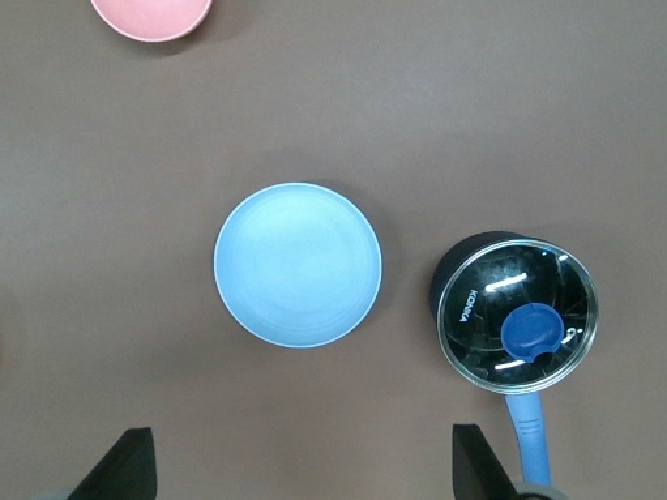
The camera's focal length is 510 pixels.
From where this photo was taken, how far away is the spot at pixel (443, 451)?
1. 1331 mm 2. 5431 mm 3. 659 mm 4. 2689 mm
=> 3
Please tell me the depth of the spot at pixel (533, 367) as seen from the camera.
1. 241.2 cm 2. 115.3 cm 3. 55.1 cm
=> 3
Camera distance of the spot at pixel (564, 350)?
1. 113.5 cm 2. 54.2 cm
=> 2
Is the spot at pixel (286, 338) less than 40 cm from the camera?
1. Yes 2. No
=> 2
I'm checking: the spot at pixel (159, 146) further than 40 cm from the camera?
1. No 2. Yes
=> 2
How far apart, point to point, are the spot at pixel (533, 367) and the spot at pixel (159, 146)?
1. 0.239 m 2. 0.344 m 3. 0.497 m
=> 3
